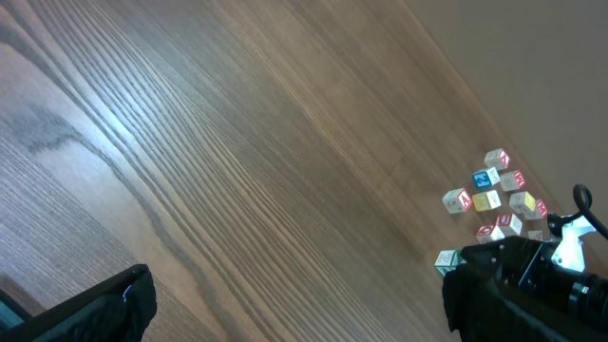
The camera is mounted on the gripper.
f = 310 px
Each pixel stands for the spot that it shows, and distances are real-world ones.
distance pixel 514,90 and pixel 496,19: I get 14.4 cm.
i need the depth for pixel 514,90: Looks like 60.1 cm.
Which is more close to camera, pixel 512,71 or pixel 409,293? The closer one is pixel 409,293.
